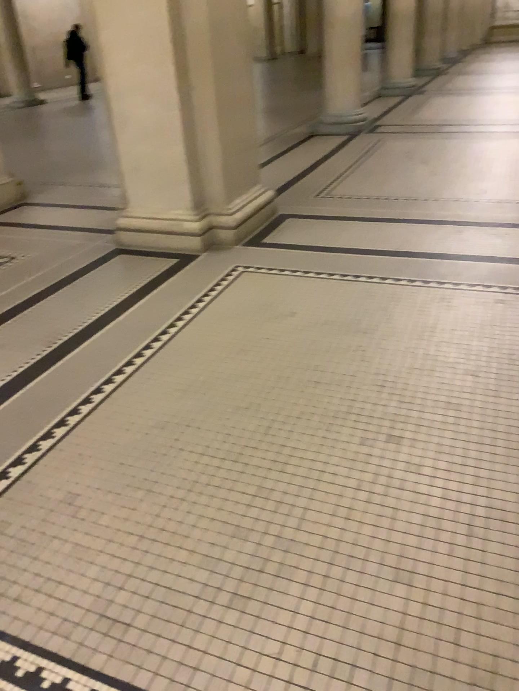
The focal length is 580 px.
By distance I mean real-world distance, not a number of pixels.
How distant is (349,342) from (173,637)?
1.60 m

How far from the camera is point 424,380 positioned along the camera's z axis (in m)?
2.39

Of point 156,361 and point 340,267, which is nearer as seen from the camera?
point 156,361

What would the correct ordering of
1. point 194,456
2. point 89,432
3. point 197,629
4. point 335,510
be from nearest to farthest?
1. point 197,629
2. point 335,510
3. point 194,456
4. point 89,432

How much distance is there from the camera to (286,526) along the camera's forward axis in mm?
1749

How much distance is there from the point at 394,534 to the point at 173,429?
0.92m

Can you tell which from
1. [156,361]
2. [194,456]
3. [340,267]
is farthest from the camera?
[340,267]

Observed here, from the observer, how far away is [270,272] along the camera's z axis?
3.56 metres

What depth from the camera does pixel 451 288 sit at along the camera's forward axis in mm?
3180

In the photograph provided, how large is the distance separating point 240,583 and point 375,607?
1.19 ft

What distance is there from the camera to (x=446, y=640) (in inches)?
54.8

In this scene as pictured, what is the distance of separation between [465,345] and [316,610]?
1.53 meters

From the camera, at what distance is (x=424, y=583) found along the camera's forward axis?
154 centimetres

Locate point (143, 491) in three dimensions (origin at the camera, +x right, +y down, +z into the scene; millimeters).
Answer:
(-383, 511, 1921)

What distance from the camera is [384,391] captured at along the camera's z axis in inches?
92.2

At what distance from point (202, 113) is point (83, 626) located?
125 inches

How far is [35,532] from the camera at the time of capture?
1.80 m

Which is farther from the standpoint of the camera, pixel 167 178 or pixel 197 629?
pixel 167 178

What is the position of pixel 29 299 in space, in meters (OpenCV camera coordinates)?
(-1.38, -0.23, 3.47)

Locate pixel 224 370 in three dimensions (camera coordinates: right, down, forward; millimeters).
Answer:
(-152, 143, 2582)

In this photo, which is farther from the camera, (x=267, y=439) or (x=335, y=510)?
(x=267, y=439)

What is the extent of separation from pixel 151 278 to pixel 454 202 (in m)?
2.48

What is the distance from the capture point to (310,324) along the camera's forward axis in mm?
2928
